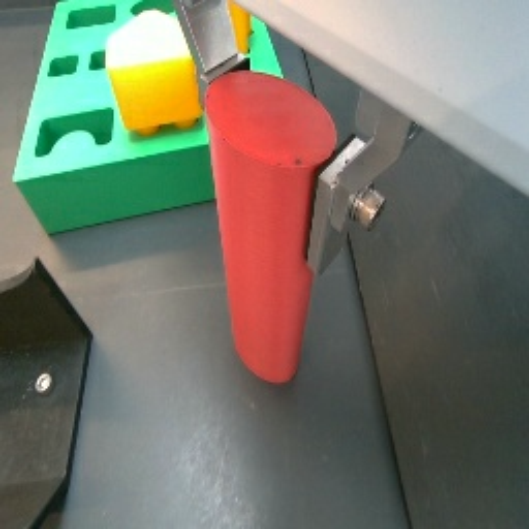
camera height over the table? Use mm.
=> It's 223 mm up.
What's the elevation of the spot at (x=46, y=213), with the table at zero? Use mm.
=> It's 20 mm up.
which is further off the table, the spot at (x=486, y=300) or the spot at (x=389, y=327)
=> It's the spot at (x=486, y=300).
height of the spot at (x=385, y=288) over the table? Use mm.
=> It's 22 mm up.
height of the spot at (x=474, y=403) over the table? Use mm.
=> It's 46 mm up.
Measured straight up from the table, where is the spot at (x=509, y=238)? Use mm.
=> It's 80 mm up.
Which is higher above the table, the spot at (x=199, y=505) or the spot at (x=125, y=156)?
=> It's the spot at (x=125, y=156).
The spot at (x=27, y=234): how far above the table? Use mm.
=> It's 0 mm up.
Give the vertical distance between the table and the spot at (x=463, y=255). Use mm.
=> Its height is 62 mm.
